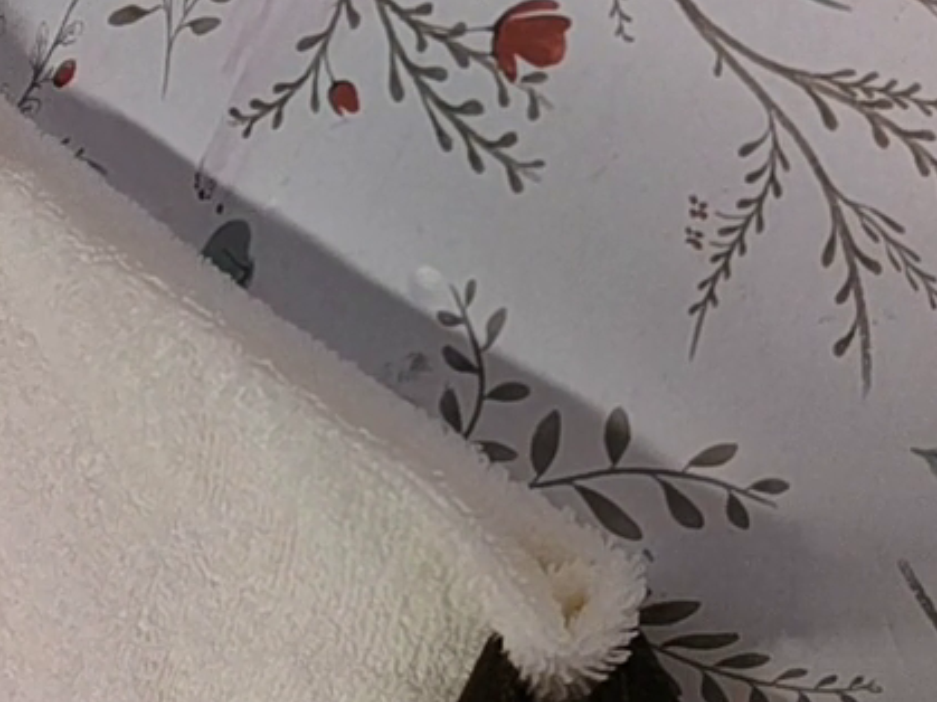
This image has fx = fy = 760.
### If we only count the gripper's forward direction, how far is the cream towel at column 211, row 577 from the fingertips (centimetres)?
0.8 centimetres

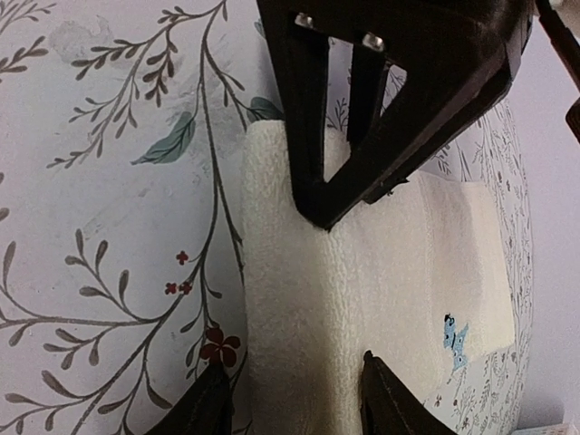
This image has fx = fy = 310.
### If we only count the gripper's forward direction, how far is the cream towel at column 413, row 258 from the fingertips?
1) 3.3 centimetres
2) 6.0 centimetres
2

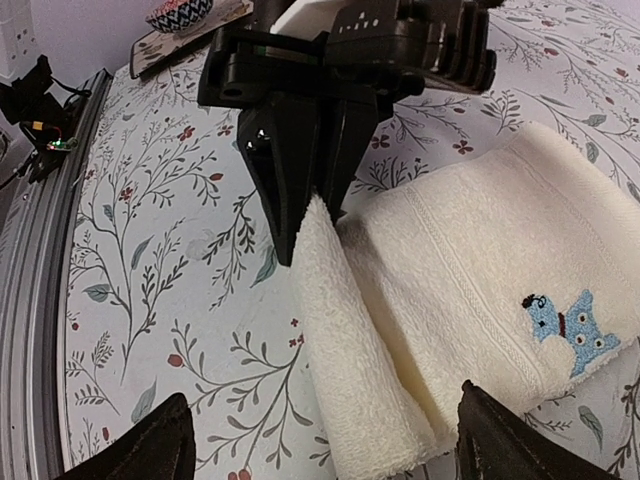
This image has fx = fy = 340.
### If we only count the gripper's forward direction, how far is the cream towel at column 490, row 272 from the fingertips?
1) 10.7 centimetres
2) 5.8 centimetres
2

